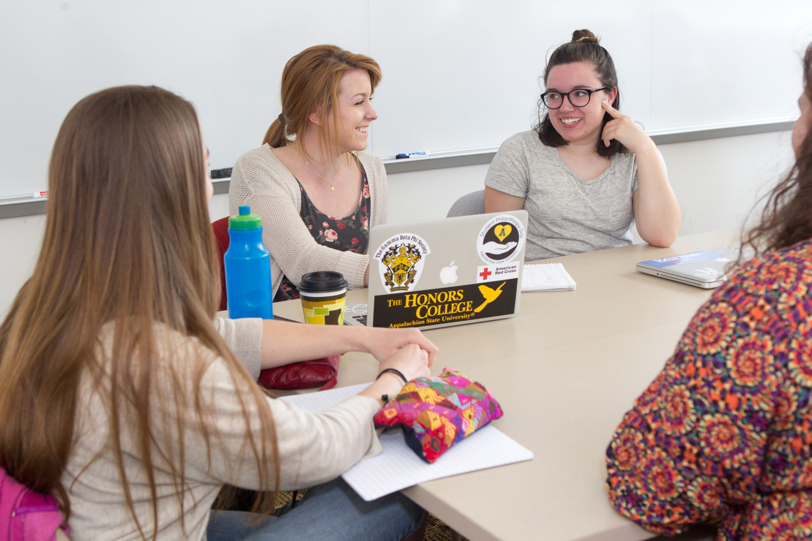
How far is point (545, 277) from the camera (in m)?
1.620
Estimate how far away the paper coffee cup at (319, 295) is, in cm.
128.0
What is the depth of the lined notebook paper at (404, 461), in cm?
86.4
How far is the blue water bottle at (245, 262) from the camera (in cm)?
122.5
